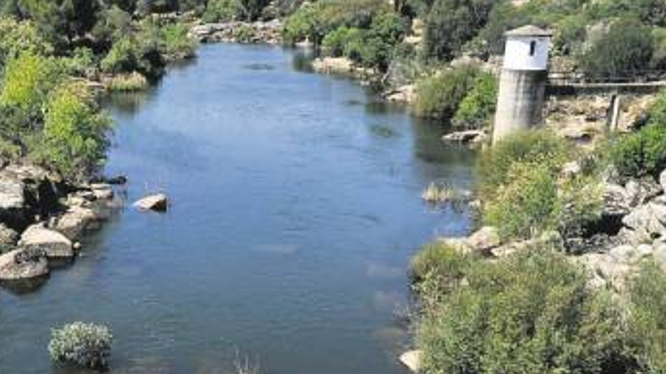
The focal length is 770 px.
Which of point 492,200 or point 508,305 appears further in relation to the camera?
point 492,200

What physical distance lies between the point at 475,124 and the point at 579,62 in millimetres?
10662

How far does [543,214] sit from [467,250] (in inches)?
155

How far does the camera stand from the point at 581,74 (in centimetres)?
6730

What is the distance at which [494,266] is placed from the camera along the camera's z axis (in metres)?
24.6

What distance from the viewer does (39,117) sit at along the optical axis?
49.4 m

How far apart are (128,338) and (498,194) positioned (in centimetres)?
1929

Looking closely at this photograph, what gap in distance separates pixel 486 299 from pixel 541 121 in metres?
33.5

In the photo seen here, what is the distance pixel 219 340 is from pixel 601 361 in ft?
39.7

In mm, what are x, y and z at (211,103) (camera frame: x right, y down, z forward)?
(-12074, -8220, 75728)

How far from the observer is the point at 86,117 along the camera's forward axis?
1811 inches

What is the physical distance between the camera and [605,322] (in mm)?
22504

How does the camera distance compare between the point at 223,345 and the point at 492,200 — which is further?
the point at 492,200

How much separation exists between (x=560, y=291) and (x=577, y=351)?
164cm

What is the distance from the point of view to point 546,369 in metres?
21.6

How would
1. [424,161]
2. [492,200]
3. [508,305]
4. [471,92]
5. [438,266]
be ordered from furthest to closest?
[471,92]
[424,161]
[492,200]
[438,266]
[508,305]

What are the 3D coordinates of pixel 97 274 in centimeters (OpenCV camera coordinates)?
(-1028, 380, 3240)

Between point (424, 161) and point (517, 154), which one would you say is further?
point (424, 161)

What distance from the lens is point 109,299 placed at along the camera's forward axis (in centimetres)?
2977

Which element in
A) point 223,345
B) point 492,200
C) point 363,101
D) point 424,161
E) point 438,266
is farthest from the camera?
point 363,101

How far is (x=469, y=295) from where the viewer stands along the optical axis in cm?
2346

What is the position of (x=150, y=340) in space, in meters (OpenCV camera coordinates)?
(-6.49, 5.44, 26.47)

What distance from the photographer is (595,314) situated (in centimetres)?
2267
